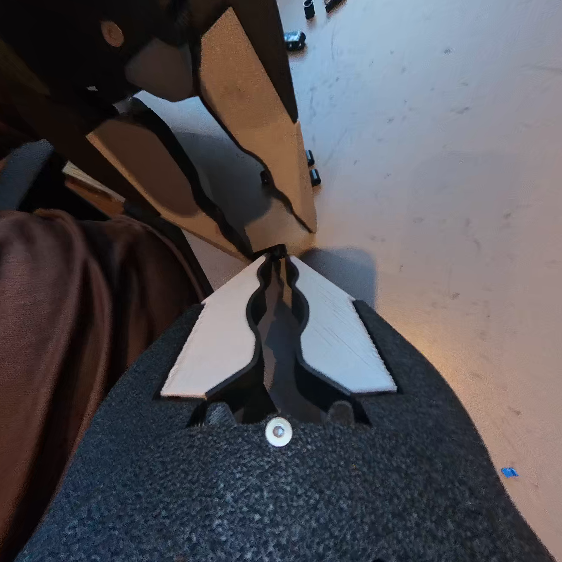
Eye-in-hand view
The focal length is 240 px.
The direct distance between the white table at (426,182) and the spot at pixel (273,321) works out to 0.12 m.
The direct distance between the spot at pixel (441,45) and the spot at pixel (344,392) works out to 0.21 m.
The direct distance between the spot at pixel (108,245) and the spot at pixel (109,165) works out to 0.15 m.
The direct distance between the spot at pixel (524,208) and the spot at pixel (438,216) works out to 0.04 m.
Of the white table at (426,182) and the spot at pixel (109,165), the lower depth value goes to the spot at pixel (109,165).
